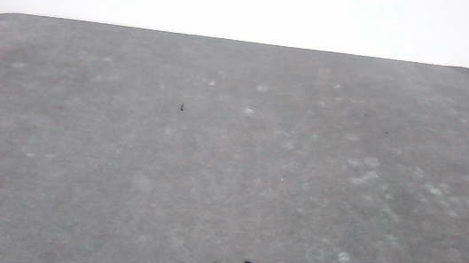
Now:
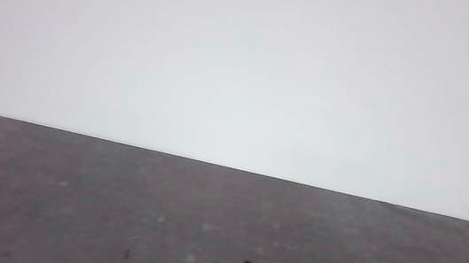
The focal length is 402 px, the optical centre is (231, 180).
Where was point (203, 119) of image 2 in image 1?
out of view
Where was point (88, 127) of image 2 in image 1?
[123, 17]
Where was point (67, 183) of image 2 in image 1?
[111, 59]
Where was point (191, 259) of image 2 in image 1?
[249, 110]
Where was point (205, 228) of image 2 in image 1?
[258, 88]
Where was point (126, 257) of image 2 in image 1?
[181, 109]
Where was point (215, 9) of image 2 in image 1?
out of view
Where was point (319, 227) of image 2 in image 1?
[383, 85]
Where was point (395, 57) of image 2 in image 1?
out of view
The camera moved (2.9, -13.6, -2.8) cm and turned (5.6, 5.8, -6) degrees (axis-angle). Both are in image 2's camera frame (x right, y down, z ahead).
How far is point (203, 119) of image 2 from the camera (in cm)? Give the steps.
In image 1: out of view, so can't triangulate
Depth ≈ 70.7 cm
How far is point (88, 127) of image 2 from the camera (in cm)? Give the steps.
In image 1: (123, 17)
Lens distortion: small
Corrected for the turn = (123, 17) rotated by (-5.6, -5.8, 6) degrees = (99, 45)
Shift in y = 45 - 127 = -82 px
Pixels from centre = 45 - 180 = -135 px
Depth = (focal length · move down - pixels from centre · move ahead) / shift = (402 · (-13.6) - (-135) · (-2.8)) / (-82) = (-5467.2 - 378) / (-82) = -5845.2 / (-82) = 71.3 cm
